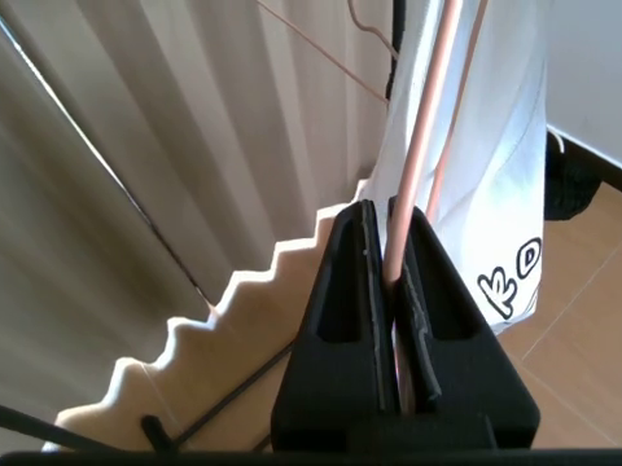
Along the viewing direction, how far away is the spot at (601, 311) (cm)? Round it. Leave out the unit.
125
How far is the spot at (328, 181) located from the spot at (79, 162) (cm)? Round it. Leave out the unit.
78
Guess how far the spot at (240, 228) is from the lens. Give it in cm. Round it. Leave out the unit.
132
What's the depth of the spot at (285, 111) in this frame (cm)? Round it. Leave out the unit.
114
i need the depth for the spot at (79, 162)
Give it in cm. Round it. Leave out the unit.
89
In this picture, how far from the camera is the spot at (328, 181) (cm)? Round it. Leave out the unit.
146
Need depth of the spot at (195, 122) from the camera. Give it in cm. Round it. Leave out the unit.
100
